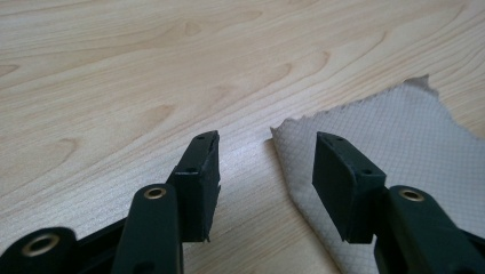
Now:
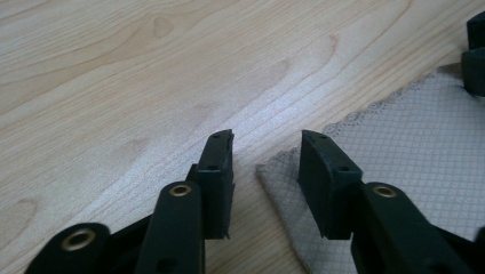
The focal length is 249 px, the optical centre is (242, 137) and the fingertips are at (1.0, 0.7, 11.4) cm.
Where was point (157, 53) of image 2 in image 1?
[187, 46]
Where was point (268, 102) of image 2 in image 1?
[274, 90]
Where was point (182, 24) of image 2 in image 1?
[208, 29]
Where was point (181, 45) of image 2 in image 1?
[207, 43]
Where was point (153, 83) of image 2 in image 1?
[182, 67]
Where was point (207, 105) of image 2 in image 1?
[225, 87]
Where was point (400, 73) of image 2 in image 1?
[376, 83]
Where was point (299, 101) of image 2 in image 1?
[298, 92]
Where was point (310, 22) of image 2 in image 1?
[308, 40]
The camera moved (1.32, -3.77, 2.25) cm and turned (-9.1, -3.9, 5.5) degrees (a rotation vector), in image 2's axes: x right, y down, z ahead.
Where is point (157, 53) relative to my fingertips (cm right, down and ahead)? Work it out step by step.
In image 1: (187, 46)
Lens distortion: small
Corrected for the turn = (187, 46) rotated by (9.1, 3.9, -5.5) degrees = (190, 5)
Disparity in y = 5 − 53 = -48 px
Pixels from centre = 5 − 137 = -132 px
Depth = (focal length × move down − pixels from centre × move ahead) / disparity = (249 × (-3.77) − (-132) × 2.25) / (-48) = (-938.73 − (-297)) / (-48) = -641.73 / (-48) = 13.4 cm
Right of the camera = (x − centre x) × depth / focal length = (157 − 242) × 13.4 / 249 = -4.6 cm
Down from the camera = (y − centre y) × depth / focal length = (53 − 137) × 13.4 / 249 = -4.5 cm
Offset = (right, down, depth) − fingertips = (-4.6, -4.5, 13.4) − (1.0, 0.7, 11.4) = (-5.6, -5.2, 2.0) cm
Is that point where the fingertips would close? no
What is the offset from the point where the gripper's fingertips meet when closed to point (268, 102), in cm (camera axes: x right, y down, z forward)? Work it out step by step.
In image 1: (274, 90)
Lens distortion: small
Corrected for the turn = (274, 90) rotated by (9.1, 3.9, -5.5) degrees = (286, 43)
Disparity in y = 43 − 102 = -59 px
Pixels from centre = 43 − 137 = -94 px
Depth = (focal length × move down − pixels from centre × move ahead) / disparity = (249 × (-3.77) − (-94) × 2.25) / (-59) = (-938.73 − (-211.5)) / (-59) = -727.23 / (-59) = 12.3 cm
Right of the camera = (x − centre x) × depth / focal length = (268 − 242) × 12.3 / 249 = 1.3 cm
Down from the camera = (y − centre y) × depth / focal length = (102 − 137) × 12.3 / 249 = -1.7 cm
Offset = (right, down, depth) − fingertips = (1.3, -1.7, 12.3) − (1.0, 0.7, 11.4) = (0.3, -2.4, 0.9) cm
Is that point where the fingertips would close? no
